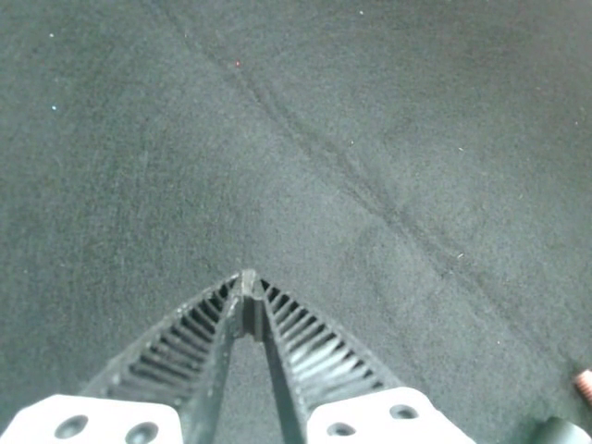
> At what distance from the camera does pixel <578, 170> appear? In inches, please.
8.6 in.
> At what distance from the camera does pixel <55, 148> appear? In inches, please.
6.7 in.
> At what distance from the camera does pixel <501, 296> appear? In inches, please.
7.3 in.
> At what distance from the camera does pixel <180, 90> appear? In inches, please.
7.5 in.
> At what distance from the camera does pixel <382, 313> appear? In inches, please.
6.8 in.
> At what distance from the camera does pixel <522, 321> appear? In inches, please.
7.2 in.
